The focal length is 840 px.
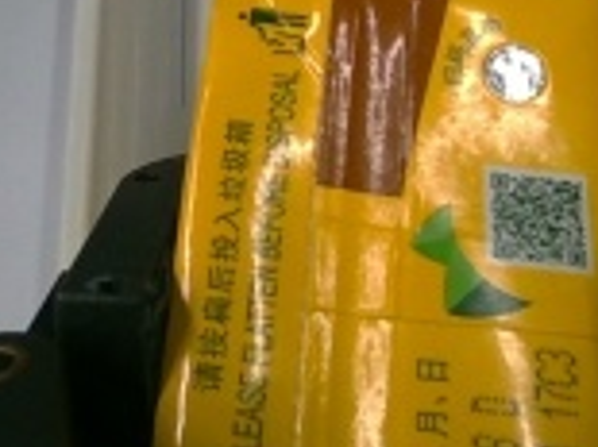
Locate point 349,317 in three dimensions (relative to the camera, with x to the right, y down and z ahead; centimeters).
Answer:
(0.5, 0.9, 7.9)

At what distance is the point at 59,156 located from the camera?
0.197 meters

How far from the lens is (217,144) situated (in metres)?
0.084

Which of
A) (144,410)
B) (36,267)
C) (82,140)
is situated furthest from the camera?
(36,267)

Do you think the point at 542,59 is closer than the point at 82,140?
Yes

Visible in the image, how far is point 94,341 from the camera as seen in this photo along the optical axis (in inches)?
2.88

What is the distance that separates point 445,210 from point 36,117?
0.469 ft

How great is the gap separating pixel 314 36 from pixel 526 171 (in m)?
0.026

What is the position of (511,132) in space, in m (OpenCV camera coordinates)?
(0.022, -0.009, 0.085)

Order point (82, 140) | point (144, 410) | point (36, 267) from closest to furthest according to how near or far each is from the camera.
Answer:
point (144, 410) < point (82, 140) < point (36, 267)

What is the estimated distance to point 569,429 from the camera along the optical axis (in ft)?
0.250

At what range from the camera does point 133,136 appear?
17.7 centimetres

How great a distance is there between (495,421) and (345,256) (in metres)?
0.020

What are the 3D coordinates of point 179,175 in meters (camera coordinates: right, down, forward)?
(-0.014, -0.006, 0.096)

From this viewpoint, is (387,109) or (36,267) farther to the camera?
(36,267)

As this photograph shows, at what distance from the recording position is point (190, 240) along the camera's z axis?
3.21 inches

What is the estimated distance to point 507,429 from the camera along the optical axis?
7.6 centimetres

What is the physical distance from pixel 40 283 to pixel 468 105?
0.426 feet

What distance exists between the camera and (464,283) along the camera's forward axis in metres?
0.080

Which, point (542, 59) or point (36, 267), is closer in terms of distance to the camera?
point (542, 59)

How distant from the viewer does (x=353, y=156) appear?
8.4 cm
